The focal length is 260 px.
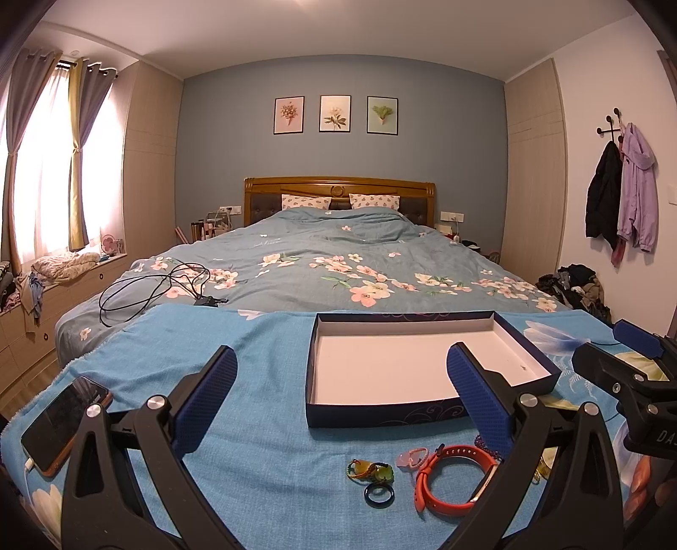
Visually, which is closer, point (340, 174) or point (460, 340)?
point (460, 340)

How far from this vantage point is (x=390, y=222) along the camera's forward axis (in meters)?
1.94

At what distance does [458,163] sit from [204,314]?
8.406ft

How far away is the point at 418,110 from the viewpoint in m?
2.09

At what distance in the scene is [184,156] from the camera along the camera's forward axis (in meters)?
2.28

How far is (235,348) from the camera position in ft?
1.02

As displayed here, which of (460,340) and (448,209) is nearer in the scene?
(460,340)

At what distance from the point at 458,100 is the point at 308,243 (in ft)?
7.45

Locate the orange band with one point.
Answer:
(455, 476)

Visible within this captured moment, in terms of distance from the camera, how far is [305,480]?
15.1 centimetres

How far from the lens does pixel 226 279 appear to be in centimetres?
88.8

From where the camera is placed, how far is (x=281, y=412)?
0.733ft

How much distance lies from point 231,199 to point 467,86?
9.012 feet

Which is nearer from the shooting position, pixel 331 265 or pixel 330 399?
pixel 330 399

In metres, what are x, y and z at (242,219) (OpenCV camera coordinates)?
(-0.989, -0.536, 2.444)

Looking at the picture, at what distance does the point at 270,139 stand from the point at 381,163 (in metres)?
1.10

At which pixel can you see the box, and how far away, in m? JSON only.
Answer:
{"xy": [427, 372], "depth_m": 0.289}

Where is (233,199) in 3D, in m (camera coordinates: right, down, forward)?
(-1.087, -0.743, 2.413)

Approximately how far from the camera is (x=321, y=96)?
2090mm
